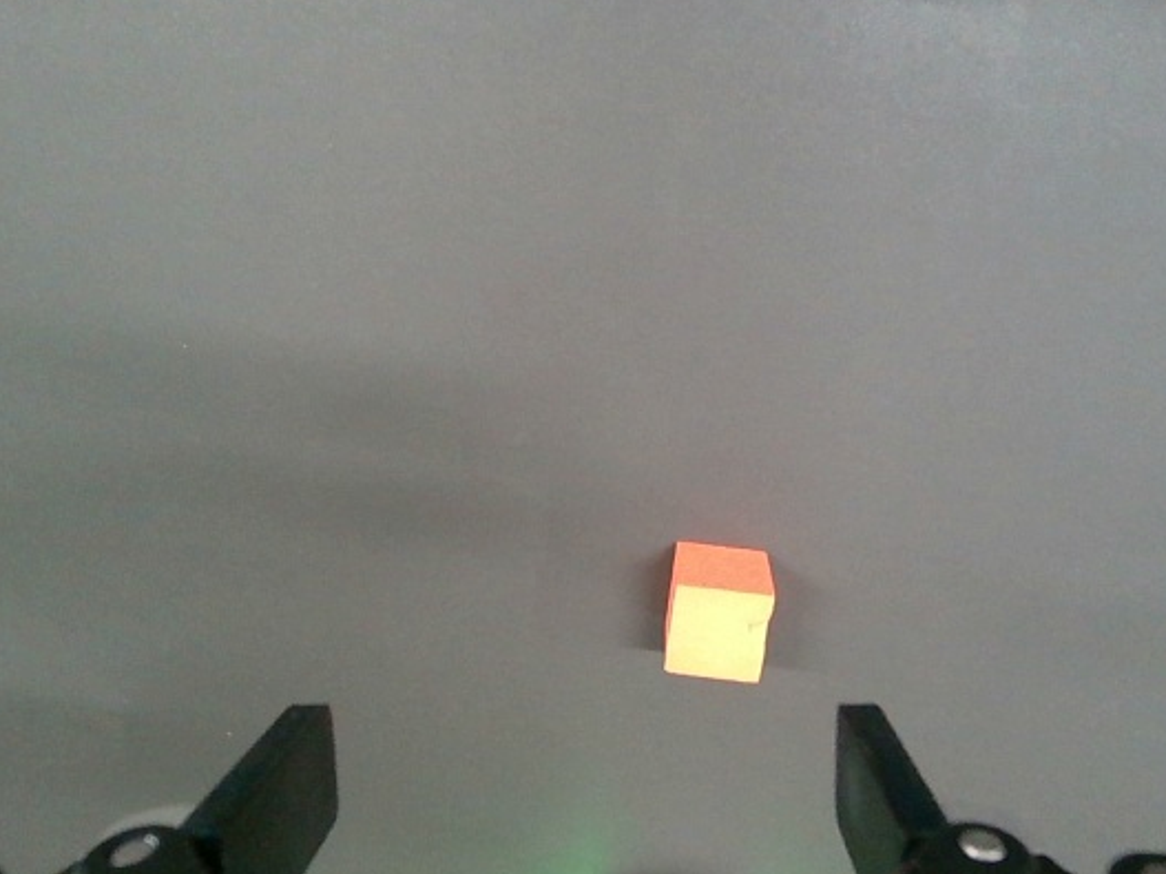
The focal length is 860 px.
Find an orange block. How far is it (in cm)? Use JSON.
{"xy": [720, 594], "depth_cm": 51.9}
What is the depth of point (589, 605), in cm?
59.0
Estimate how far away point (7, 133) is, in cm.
51.4
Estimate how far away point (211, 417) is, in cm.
56.2
